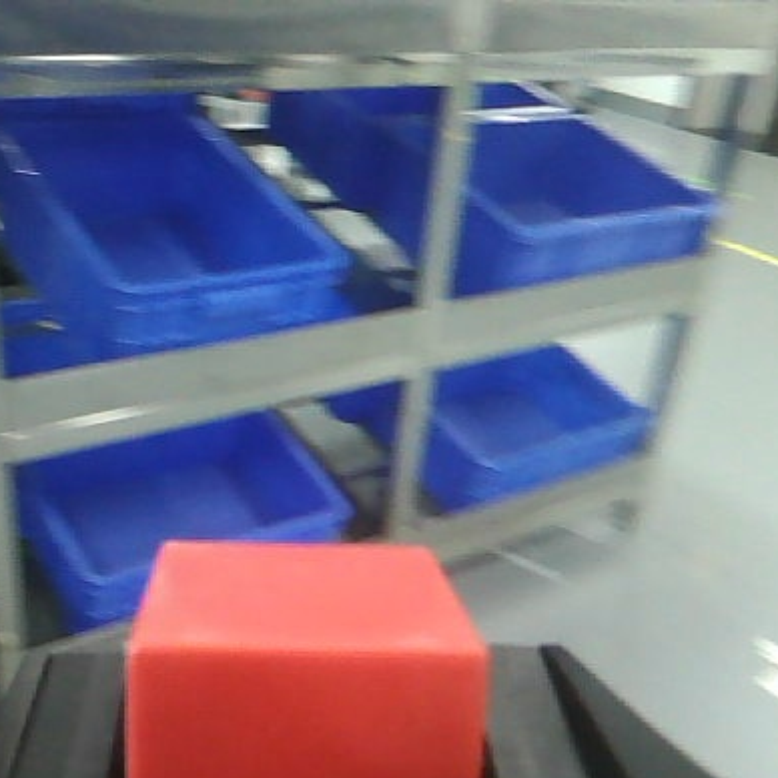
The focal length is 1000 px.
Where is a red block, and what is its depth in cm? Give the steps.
Location: (307, 680)
Opposite edges: (127, 752), (482, 752)
Span in the image = 482 − 127 = 355 px
True span ≈ 3.2 cm
Distance from the camera = focal length × true span ÷ span in the image = 1000 × 3.2 ÷ 355 = 9.0 cm
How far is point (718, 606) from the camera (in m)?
1.71
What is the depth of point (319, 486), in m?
1.53
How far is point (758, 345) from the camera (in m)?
2.53
